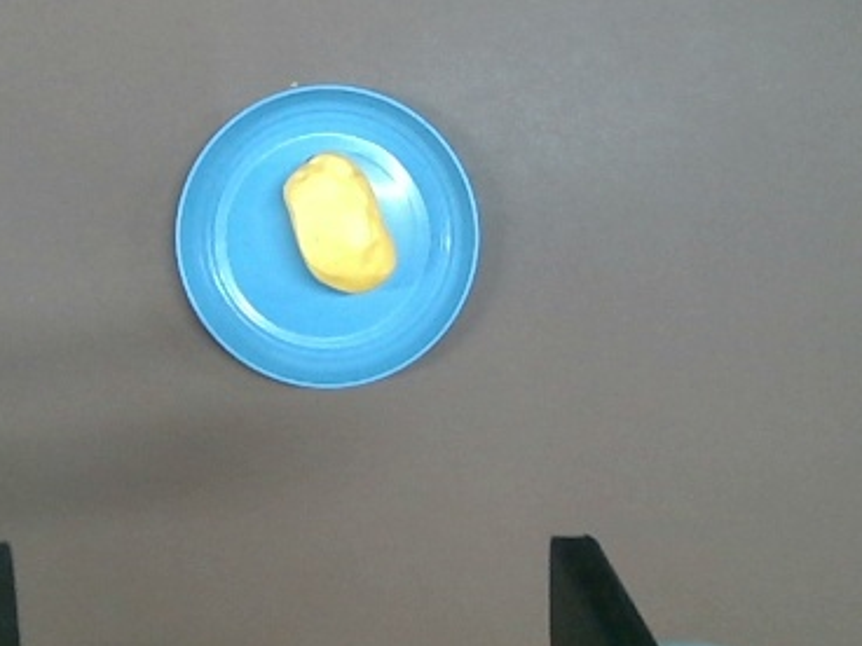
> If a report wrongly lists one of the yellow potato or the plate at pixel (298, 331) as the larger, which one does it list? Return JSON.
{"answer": "the yellow potato"}
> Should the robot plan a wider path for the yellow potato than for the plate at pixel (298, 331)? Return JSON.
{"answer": "no"}
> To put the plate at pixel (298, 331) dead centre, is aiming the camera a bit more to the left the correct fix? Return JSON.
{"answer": "yes"}
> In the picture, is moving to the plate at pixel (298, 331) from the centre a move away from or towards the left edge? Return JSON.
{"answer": "towards"}
